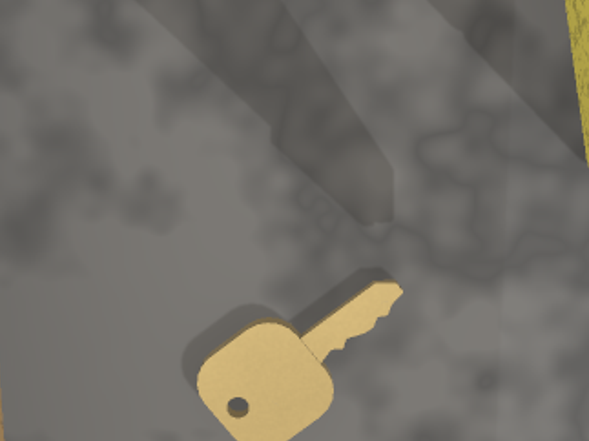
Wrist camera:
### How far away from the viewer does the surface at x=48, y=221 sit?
19.6 cm

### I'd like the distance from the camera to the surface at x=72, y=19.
18.8 cm

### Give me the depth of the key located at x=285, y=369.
19.9 cm

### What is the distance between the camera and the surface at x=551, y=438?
20.6 cm

